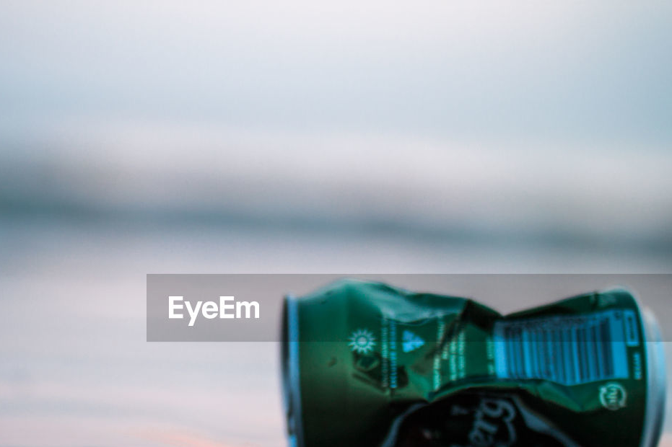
Compute the depth of the crushed aluminum can at (473, 385) in camera coordinates. (Unit: m) Digits only.
Answer:
0.427
